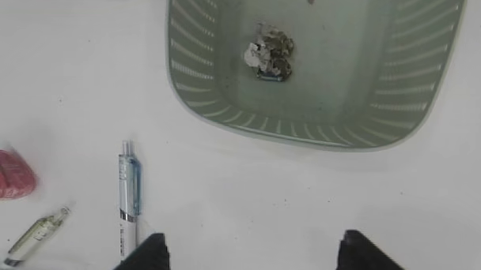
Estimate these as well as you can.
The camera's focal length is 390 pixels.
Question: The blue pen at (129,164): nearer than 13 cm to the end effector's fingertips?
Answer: no

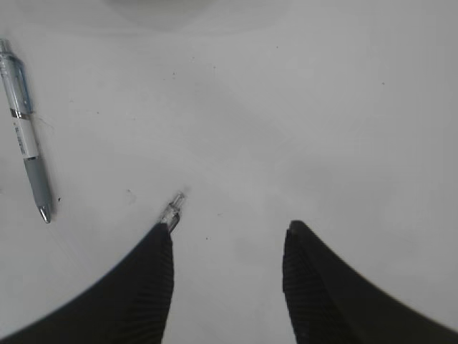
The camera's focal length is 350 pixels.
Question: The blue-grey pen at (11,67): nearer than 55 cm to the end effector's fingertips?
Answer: yes

